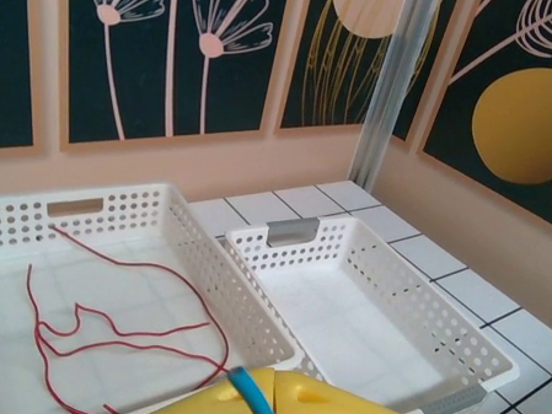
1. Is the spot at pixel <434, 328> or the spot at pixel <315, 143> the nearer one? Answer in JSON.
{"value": "spot at pixel <434, 328>"}
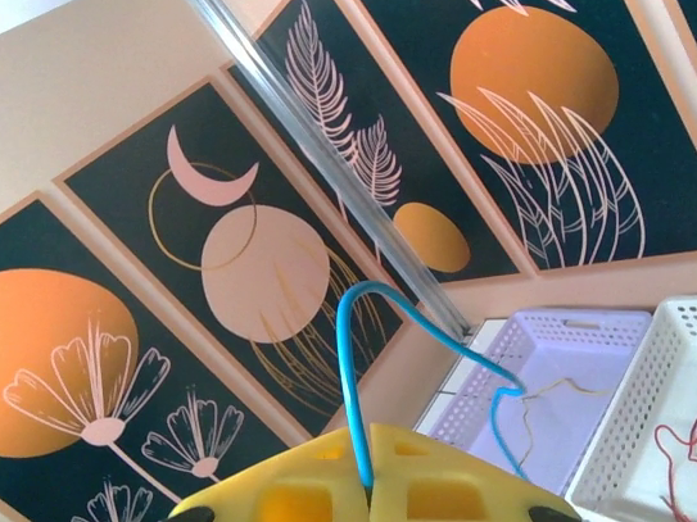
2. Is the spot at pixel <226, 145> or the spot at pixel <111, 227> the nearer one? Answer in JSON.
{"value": "spot at pixel <111, 227>"}
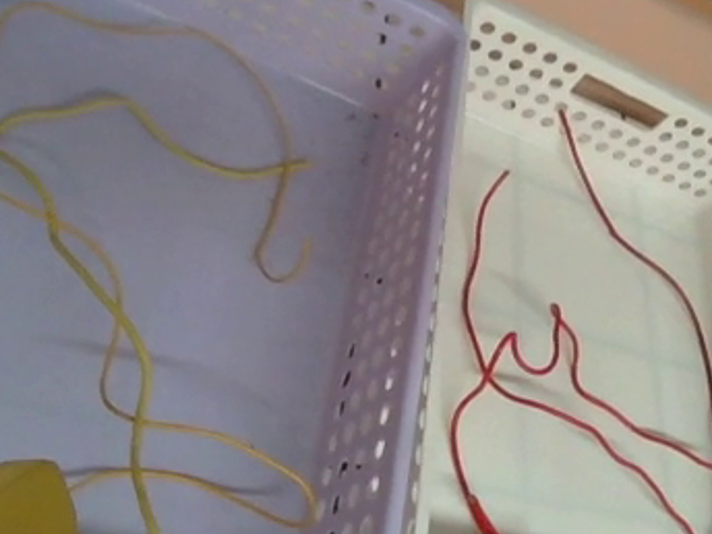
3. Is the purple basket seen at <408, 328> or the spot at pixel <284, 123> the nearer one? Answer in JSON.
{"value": "purple basket seen at <408, 328>"}
